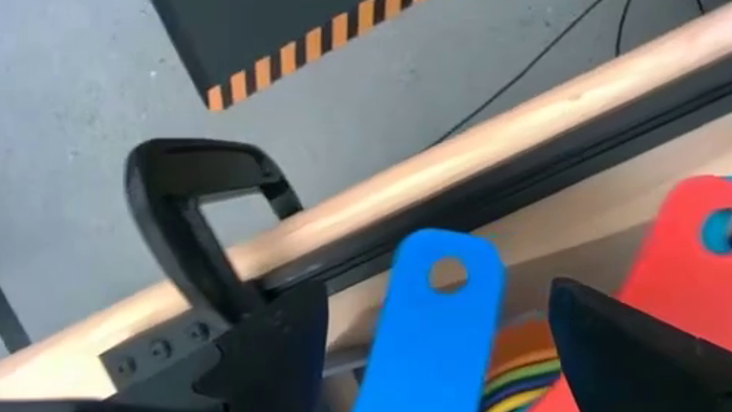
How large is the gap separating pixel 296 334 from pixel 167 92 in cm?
116.7

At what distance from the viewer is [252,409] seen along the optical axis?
0.065 meters

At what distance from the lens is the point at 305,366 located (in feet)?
0.284

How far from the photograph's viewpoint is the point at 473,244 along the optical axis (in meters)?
0.128

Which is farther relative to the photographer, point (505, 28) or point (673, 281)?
point (505, 28)

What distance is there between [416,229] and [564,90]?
8.9 centimetres

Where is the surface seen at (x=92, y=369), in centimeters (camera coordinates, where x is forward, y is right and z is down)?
(23.5, -13.1, 7.9)

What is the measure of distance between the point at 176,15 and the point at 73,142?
399mm

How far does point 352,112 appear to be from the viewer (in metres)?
1.052

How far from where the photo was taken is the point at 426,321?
13.0 cm

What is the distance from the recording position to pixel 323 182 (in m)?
1.084

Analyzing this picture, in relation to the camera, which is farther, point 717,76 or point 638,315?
point 717,76

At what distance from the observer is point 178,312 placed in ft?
0.729

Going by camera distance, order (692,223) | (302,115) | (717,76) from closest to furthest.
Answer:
1. (692,223)
2. (717,76)
3. (302,115)

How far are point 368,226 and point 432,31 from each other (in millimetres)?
895

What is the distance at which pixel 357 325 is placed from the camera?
217 millimetres

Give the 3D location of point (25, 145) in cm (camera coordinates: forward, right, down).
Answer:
(120.9, -81.8, -14.5)

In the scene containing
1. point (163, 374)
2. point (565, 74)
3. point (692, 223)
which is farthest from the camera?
point (565, 74)

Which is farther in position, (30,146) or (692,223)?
(30,146)

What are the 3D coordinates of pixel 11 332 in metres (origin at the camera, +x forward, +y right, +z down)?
(1.279, -0.915, 0.330)

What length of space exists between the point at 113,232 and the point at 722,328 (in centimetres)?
129.3

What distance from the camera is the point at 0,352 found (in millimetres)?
1289

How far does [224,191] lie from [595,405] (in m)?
0.198
